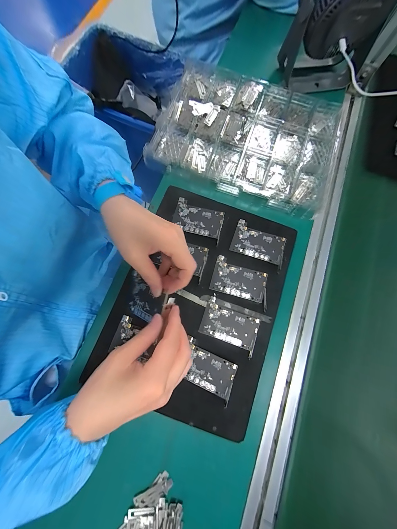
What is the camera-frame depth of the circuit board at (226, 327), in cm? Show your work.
Edges: (203, 314), (256, 340)
True size parallel to the image plane ≈ 9.1 cm
Size in pixels = √((256 − 203)² + (340 − 314)²) = 59 px
Focal length ≈ 200 px
Depth = focal length × true size ÷ size in pixels = 200 × 9.1 ÷ 59 = 30.8 cm
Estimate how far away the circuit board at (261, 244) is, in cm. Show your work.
Edges: (234, 234), (283, 253)
True size parallel to the image plane ≈ 9.1 cm
Size in pixels = √((283 − 234)² + (253 − 234)²) = 53 px
Depth = focal length × true size ÷ size in pixels = 200 × 9.1 ÷ 53 = 34.3 cm
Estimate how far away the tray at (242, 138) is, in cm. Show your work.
Edges: (160, 115), (328, 170)
True size parallel to the image plane ≈ 35.7 cm
Size in pixels = √((328 − 160)² + (170 − 115)²) = 177 px
Depth = focal length × true size ÷ size in pixels = 200 × 35.7 ÷ 177 = 40.3 cm
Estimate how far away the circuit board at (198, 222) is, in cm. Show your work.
Edges: (174, 211), (221, 228)
True size parallel to the image plane ≈ 8.7 cm
Size in pixels = √((221 − 174)² + (228 − 211)²) = 50 px
Depth = focal length × true size ÷ size in pixels = 200 × 8.7 ÷ 50 = 34.8 cm
